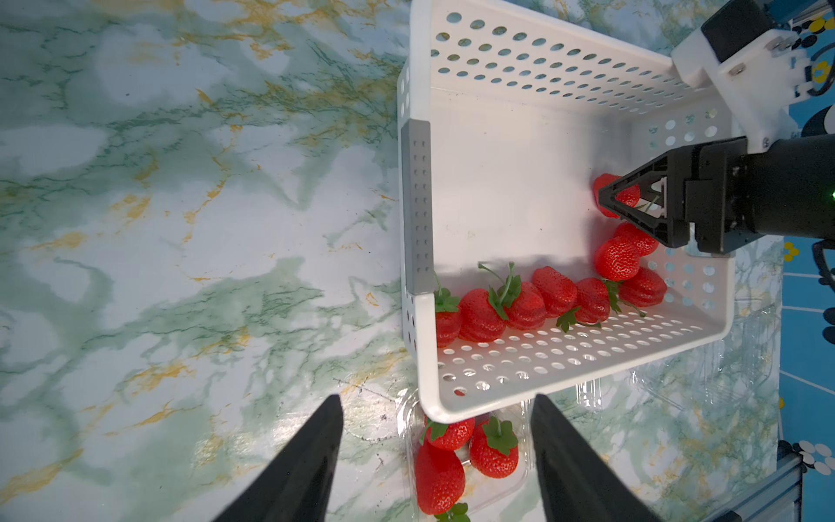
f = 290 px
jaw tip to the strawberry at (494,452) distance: 7.0in
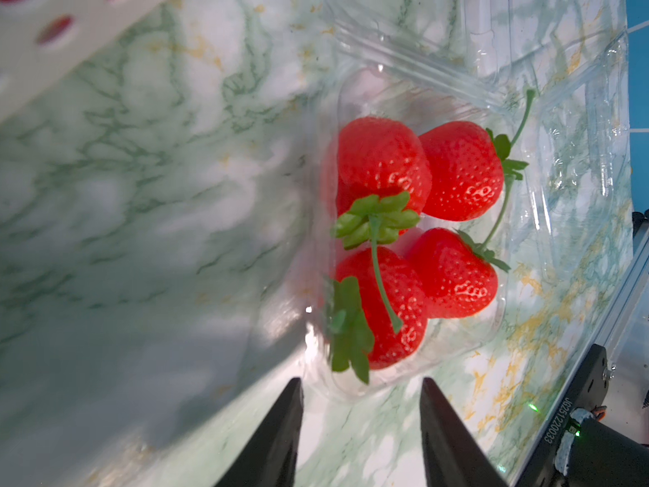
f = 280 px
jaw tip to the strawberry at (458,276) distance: 2.3in
